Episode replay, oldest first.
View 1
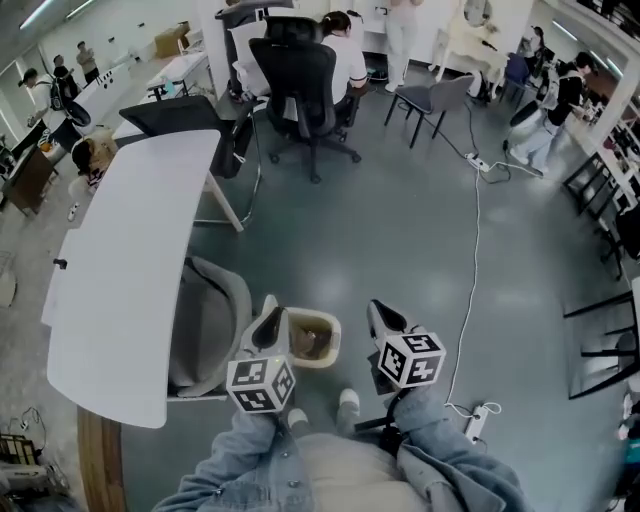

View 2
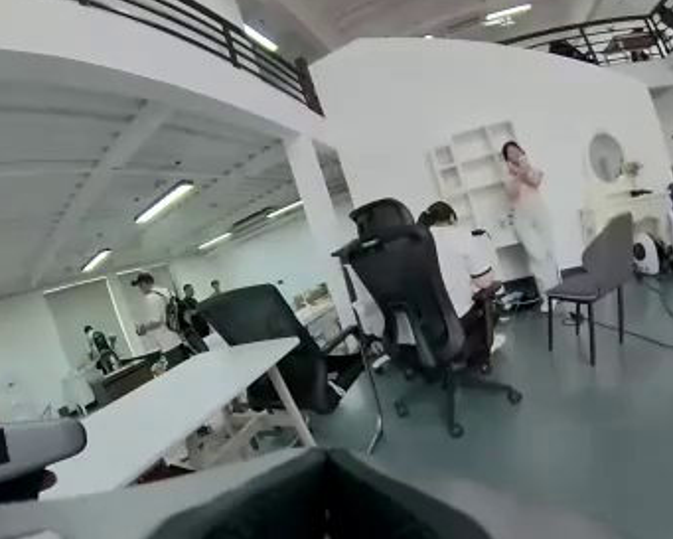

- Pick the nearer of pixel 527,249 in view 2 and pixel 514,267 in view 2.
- Pixel 527,249 in view 2
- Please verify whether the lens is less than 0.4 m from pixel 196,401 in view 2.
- No
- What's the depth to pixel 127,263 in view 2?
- 4.98 m
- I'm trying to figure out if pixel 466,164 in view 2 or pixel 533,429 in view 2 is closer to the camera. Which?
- Pixel 533,429 in view 2
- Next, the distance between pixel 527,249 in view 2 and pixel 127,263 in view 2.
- 6.25 m
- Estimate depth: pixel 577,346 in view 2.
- 1.62 m
